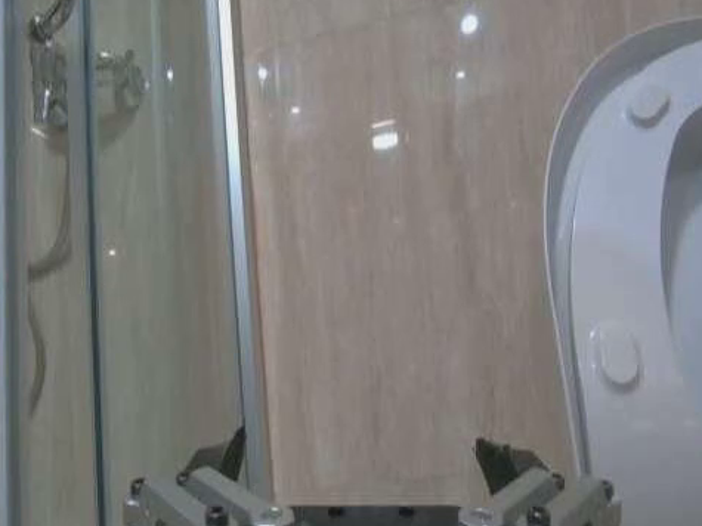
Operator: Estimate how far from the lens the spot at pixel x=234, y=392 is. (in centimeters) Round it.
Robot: 74 cm from the camera.
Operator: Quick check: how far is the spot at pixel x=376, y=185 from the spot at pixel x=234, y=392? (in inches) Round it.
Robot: I get 14 in.
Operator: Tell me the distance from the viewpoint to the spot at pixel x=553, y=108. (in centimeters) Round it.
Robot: 83 cm.
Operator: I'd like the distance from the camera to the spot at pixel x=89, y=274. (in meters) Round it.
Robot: About 0.44 m.
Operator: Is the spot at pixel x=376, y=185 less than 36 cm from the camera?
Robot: no
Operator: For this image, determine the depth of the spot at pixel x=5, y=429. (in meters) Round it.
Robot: It's 0.36 m away.
